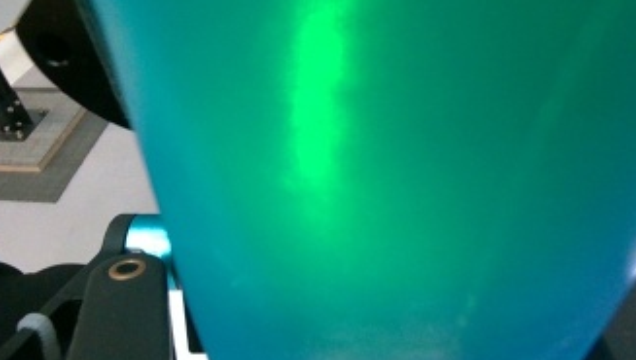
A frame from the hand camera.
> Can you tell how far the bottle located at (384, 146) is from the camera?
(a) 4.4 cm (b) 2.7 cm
a
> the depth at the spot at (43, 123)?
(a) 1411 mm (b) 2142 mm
a
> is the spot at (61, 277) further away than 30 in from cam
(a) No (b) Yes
a
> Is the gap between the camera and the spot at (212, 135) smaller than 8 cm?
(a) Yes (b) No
a
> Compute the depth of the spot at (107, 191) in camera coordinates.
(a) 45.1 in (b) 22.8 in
a
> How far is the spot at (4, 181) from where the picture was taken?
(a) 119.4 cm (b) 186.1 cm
a
